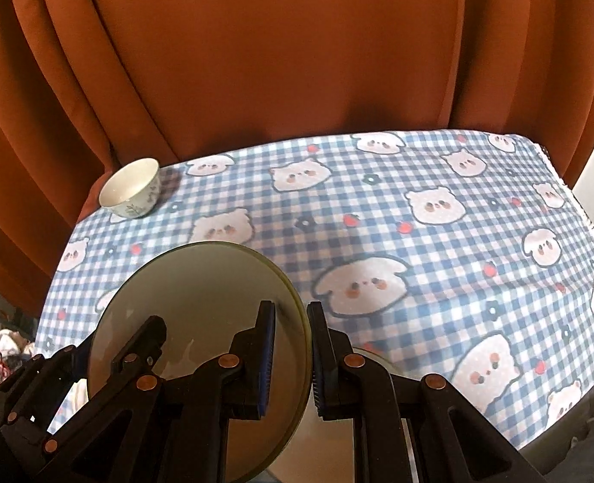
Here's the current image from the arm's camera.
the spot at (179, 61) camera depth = 0.327 m.
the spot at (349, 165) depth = 0.443 m.
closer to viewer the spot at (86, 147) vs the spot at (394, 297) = The spot at (394, 297).
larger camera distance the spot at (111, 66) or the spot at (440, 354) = The spot at (111, 66).
